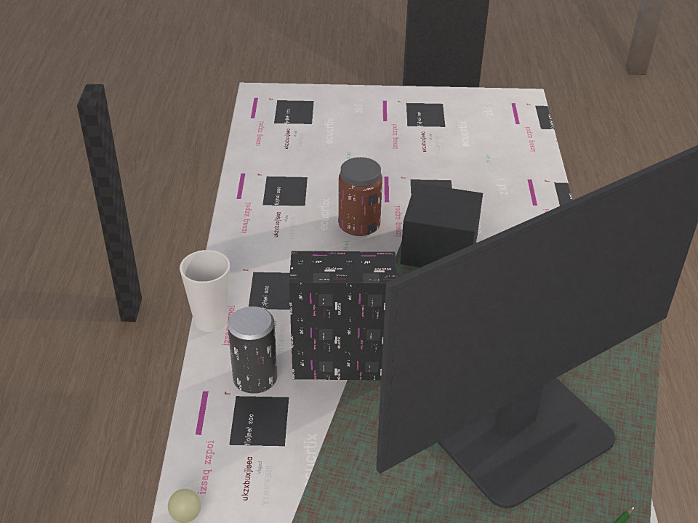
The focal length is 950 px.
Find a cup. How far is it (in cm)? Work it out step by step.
Location: (207, 293)
Edge pixels: (204, 250), (204, 330)
Size in the image = 330 - 250 = 80 px
True size: about 12.7 cm
Distance from the camera = focal length * true size / size in the image = 950 * 12.7 / 80 = 150.8 cm
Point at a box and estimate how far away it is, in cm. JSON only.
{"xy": [338, 313], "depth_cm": 132.2}
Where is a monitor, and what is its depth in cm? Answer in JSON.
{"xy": [530, 331], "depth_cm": 117.0}
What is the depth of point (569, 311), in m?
1.198
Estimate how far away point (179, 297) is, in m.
2.850
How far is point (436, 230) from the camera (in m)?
1.546
